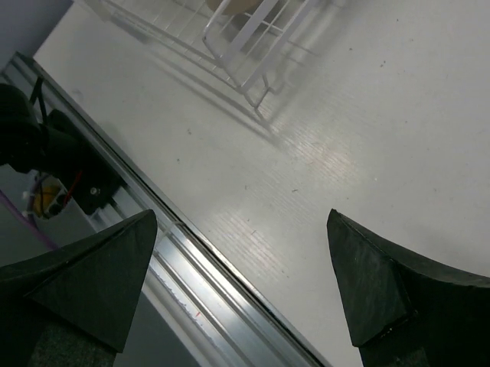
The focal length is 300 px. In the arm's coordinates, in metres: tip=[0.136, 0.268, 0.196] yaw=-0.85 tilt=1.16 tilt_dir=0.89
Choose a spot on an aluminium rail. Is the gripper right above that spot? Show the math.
Aluminium rail: pixel (207, 268)
Spot straight below the gripper: (311, 240)
Error right in the picture ≈ -0.123 m
Error up in the picture ≈ -0.031 m
Picture right, in the arm's axes = (cos(yaw), sin(yaw)) = (cos(-0.85), sin(-0.85)) = (0.660, -0.751)
Picture up, in the arm's axes = (-sin(yaw), cos(yaw)) = (0.751, 0.660)
Move = error right × picture right + error up × picture up = -0.123 × (0.660, -0.751) + (-0.031) × (0.751, 0.660) = (-0.104, 0.072) m
Goal = tip + move = (0.136, 0.268) + (-0.104, 0.072) = (0.032, 0.340) m
Length of the move = √((-0.104)² + 0.072²) = 0.126 m
Lined up (within 0.02 m)? 0.126 ≥ 0.02, so no
